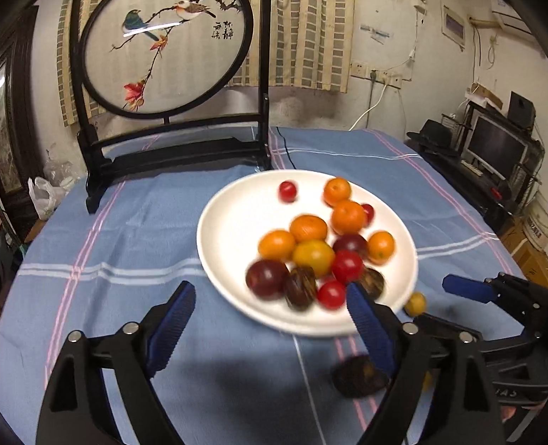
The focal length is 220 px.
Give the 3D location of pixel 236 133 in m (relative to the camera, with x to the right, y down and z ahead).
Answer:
(-0.096, -0.231, 0.524)

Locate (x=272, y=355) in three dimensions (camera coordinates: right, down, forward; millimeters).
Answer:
(-1, 112, 161)

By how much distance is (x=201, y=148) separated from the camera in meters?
0.361

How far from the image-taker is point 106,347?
0.175ft

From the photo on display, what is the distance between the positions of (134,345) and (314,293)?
0.145 metres

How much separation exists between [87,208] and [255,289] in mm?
351

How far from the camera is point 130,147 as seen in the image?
0.482 meters

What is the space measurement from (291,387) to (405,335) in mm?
123

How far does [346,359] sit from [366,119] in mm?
1195

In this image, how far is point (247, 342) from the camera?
168 mm

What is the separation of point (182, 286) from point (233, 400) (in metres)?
0.112

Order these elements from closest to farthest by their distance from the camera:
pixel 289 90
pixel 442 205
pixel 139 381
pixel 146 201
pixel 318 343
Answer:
1. pixel 139 381
2. pixel 318 343
3. pixel 146 201
4. pixel 442 205
5. pixel 289 90

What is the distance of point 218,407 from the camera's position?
0.122m

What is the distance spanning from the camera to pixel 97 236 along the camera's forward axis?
248 millimetres

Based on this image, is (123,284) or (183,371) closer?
(183,371)

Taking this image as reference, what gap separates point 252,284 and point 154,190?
26.7 cm

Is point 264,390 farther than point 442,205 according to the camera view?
No

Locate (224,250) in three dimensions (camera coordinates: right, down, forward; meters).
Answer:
(-0.054, 0.030, 0.233)

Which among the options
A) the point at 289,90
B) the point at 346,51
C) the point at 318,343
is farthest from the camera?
the point at 289,90

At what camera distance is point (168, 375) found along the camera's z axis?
0.136 m

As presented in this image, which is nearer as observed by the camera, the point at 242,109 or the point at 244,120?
the point at 244,120

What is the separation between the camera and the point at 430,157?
0.960 m

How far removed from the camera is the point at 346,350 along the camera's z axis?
0.165 metres
